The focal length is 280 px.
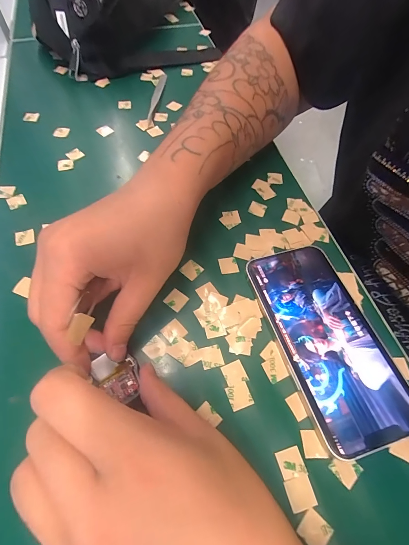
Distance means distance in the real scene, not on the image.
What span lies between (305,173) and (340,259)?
1.385 m

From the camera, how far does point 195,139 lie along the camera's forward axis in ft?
0.669

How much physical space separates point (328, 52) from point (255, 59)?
5.9cm

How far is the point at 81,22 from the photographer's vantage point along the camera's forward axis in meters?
0.355

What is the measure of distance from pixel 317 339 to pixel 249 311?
0.052 metres

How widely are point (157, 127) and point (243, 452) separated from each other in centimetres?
33.0

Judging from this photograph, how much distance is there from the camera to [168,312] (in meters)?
0.218

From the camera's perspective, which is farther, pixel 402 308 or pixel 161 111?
pixel 161 111

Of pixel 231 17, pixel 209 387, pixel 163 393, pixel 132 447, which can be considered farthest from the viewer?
pixel 231 17

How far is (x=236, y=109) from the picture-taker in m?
0.234

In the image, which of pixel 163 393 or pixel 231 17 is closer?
pixel 163 393

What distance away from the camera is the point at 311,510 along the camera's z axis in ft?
0.541

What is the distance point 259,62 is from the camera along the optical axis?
0.250m

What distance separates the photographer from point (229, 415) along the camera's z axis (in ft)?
0.610

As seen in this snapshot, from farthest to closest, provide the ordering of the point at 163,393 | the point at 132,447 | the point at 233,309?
the point at 233,309 → the point at 163,393 → the point at 132,447

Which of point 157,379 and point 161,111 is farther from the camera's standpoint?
point 161,111

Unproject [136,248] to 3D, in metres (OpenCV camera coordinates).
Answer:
(-0.039, -0.014, 0.162)

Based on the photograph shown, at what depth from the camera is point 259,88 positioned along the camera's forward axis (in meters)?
0.247

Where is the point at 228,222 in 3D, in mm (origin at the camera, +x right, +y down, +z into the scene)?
(22, -46, 265)

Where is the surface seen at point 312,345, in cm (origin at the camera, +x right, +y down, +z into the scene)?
(7.6, 5.1, 20.4)

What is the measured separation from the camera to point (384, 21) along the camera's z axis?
192 millimetres

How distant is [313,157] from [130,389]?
5.123ft

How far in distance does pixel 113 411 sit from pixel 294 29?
31.7 centimetres
